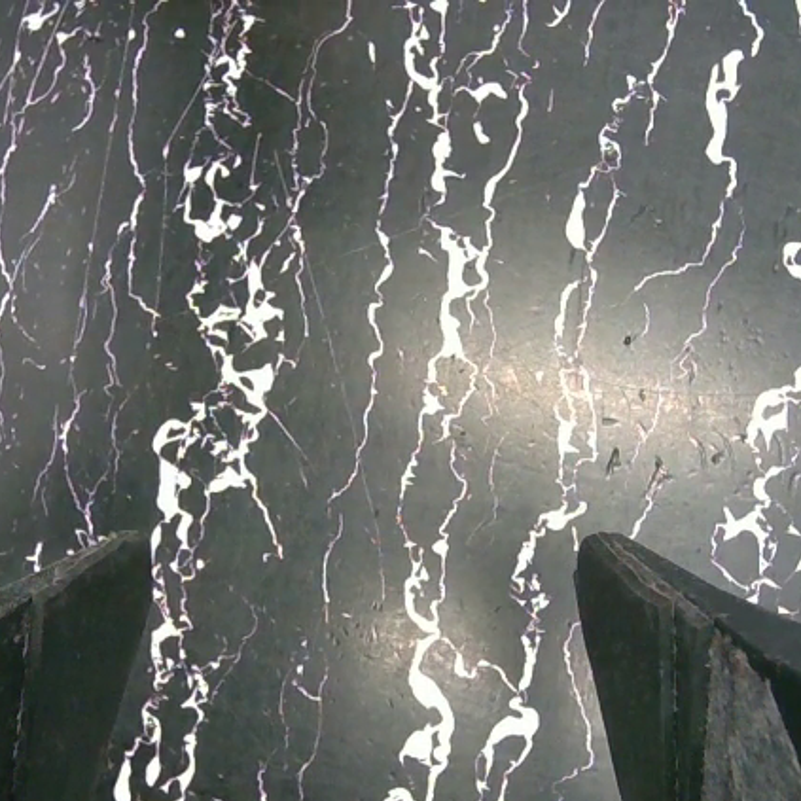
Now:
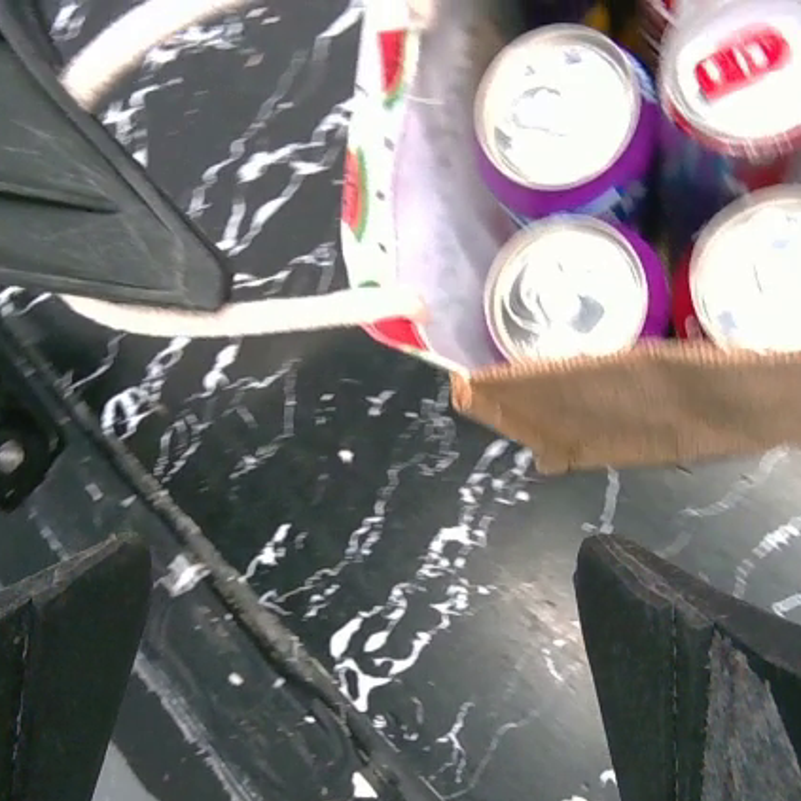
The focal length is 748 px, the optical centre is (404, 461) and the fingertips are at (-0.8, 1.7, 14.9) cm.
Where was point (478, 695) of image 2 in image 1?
[261, 760]
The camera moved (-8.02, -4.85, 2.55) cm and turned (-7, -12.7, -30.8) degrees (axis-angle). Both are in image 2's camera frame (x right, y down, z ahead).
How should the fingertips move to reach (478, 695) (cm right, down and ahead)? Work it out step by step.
Match in image 1: (261, 760)
Lens distortion: small
Without the rotation = (261, 760) rotated by (7, 12.7, 30.8) degrees = (323, 590)
Parallax in x = 323 - 478 = -155 px
Pixels from centre = 323 - 404 = -81 px
Depth = (focal length * move right - pixels from centre * move ahead) / parallax = (748 * (-8.02) - (-81) * 2.55) / (-155) = (-5998.96 - (-206.55)) / (-155) = -5792.41 / (-155) = 37.4 cm
Right of the camera = (x - centre x) * depth / focal length = (478 - 404) * 37.4 / 748 = 3.7 cm
Down from the camera = (y - centre y) * depth / focal length = (695 - 461) * 37.4 / 748 = 11.7 cm
From the fingertips = (right, down, depth) - fingertips = (3.7, 11.7, 37.4) - (-0.8, 1.7, 14.9) = (4.5, 10.0, 22.5) cm
Between the fingers? no
